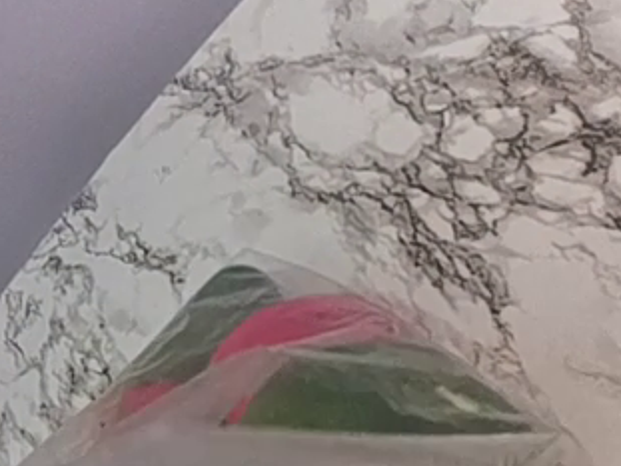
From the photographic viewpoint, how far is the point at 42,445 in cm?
35.8

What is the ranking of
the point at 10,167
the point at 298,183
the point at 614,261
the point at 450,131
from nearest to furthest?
the point at 614,261 → the point at 450,131 → the point at 298,183 → the point at 10,167

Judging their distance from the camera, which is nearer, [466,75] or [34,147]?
[466,75]

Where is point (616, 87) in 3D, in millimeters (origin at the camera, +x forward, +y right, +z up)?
(291, 139, 69)

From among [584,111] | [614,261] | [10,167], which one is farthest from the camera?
[10,167]

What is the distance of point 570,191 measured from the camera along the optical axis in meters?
0.27

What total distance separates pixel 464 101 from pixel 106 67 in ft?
1.16

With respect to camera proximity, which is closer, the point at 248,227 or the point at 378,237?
the point at 378,237

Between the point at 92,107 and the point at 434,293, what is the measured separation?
40.2 cm

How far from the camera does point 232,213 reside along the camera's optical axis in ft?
1.28

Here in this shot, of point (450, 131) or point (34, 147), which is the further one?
point (34, 147)

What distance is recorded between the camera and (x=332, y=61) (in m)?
0.42

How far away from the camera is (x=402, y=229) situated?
31.2cm

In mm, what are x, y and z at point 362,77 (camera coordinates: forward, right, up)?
(396, 31, 91)

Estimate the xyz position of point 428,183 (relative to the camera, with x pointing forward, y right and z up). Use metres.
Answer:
(0.320, 0.055, 0.024)

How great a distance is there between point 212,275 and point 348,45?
6.72 inches

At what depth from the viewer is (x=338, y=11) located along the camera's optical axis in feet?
1.49

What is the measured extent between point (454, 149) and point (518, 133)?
0.105 ft

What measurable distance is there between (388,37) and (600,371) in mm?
250

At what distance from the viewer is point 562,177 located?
0.916 ft

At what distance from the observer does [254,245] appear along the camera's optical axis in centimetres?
36.2

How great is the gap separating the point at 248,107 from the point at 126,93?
195 mm

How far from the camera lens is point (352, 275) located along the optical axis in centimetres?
31.3
